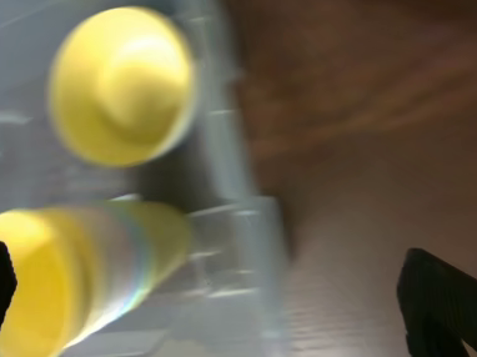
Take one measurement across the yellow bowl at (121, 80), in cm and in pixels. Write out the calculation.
Actual size ≈ 11.6 cm
Edge pixels: (121, 8), (121, 165)
Size in the image = 165 - 8 = 157 px
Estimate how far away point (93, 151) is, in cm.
31.4
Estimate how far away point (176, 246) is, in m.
0.308
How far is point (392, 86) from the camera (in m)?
0.294
